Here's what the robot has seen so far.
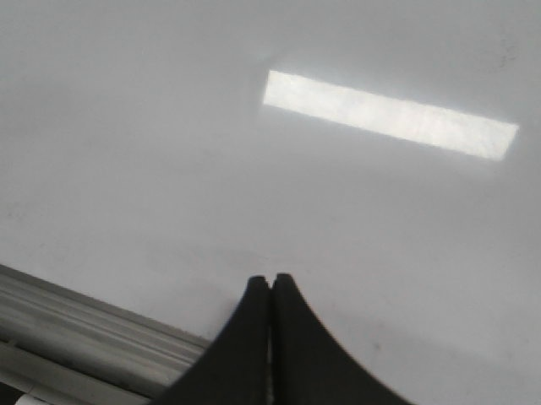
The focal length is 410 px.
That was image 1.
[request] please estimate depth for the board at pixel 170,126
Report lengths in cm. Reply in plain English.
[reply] Roughly 16.7 cm.
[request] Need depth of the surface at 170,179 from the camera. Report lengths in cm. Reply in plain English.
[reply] The camera is 16.3 cm from the surface at 170,179.
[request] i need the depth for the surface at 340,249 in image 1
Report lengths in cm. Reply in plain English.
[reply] It's 15.8 cm away.
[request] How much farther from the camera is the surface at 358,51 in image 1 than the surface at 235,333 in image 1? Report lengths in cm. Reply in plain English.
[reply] Something like 9.1 cm.
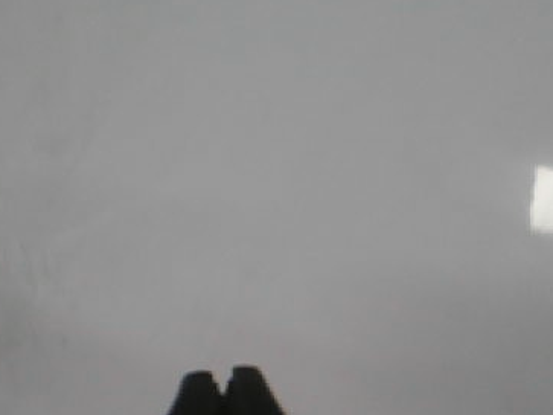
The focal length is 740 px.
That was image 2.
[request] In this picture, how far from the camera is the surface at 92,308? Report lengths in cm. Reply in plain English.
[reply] Maybe 34.6 cm.
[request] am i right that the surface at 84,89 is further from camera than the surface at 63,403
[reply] Yes.
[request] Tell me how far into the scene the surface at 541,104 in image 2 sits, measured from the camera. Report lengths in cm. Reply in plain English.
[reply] Looks like 31.0 cm.
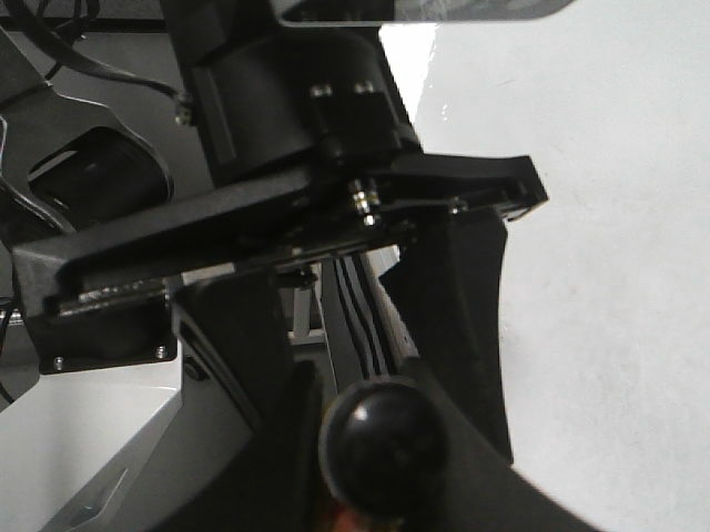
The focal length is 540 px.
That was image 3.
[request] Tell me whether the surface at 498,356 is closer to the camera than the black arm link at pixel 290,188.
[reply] No.
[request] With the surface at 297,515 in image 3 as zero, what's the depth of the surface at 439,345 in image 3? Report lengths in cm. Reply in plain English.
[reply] 9.5 cm farther.
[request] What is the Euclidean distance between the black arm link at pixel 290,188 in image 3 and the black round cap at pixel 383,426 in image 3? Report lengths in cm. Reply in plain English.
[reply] Looks like 7.6 cm.
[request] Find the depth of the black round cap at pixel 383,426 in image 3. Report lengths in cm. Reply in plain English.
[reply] The depth is 7.3 cm.
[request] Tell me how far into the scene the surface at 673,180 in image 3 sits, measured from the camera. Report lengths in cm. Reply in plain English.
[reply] 28.5 cm, roughly.
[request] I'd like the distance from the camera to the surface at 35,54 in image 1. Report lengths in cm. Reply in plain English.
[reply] About 17.4 cm from the camera.
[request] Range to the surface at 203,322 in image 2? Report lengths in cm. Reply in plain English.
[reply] 32.4 cm from the camera.
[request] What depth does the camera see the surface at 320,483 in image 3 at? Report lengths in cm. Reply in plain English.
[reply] Somewhere near 8.6 cm.
